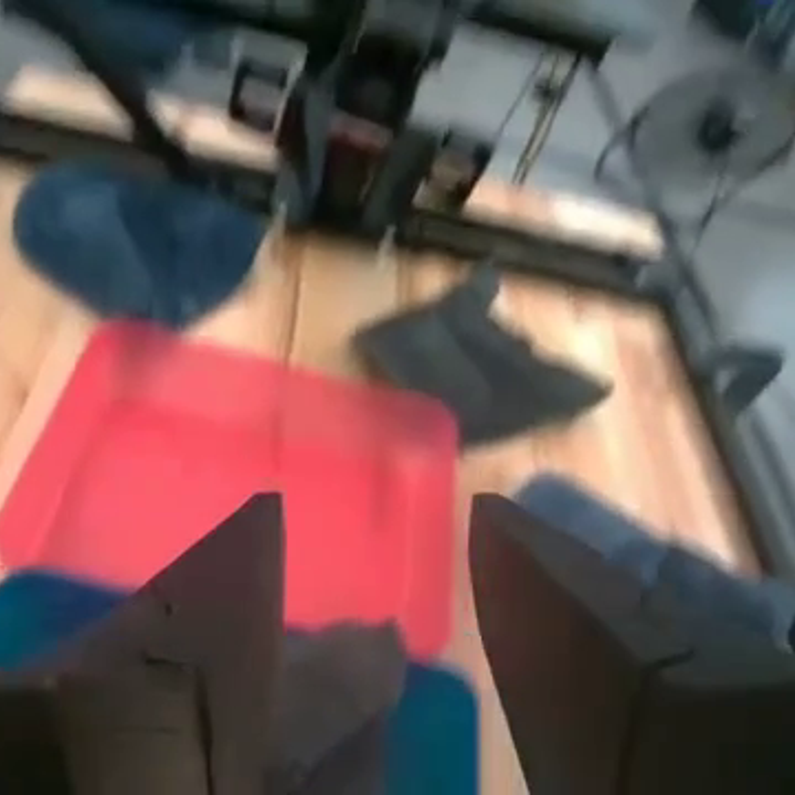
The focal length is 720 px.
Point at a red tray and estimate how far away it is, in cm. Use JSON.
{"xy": [193, 427], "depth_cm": 53.3}
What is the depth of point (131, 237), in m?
0.582
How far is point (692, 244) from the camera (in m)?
2.720
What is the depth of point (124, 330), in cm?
48.7
